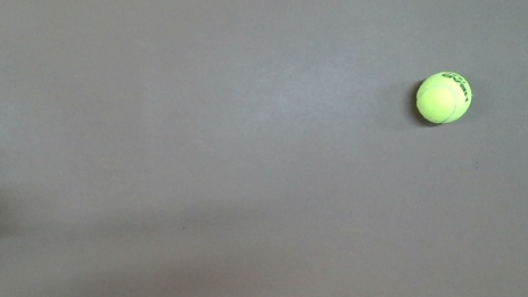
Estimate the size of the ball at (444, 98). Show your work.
Actual size ≈ 6.6 cm
Opposite edges: (444, 72), (444, 123)
Size in pixels = 123 − 72 = 51 px
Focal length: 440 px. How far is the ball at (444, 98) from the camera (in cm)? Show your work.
Distance from the camera = focal length × actual size ÷ size in pixels = 440 × 6.6 ÷ 51 = 56.9 cm
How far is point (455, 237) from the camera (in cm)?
64.3
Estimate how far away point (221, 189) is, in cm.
64.7
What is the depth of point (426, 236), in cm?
64.4
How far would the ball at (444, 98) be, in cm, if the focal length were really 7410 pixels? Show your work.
Distance from the camera = focal length × actual size ÷ size in pixels = 7410 × 6.6 ÷ 51 = 958.9 cm
